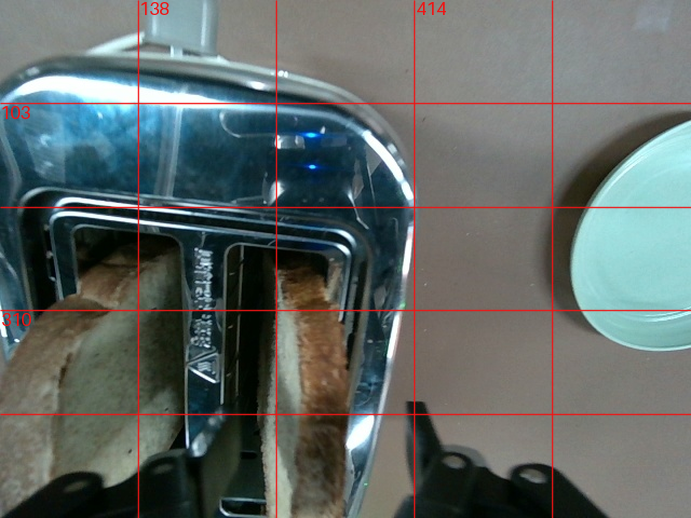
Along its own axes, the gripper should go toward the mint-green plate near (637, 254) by 9.9 inches right and 2.1 inches up.
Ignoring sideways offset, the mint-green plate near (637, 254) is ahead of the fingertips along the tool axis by 7.4 inches.
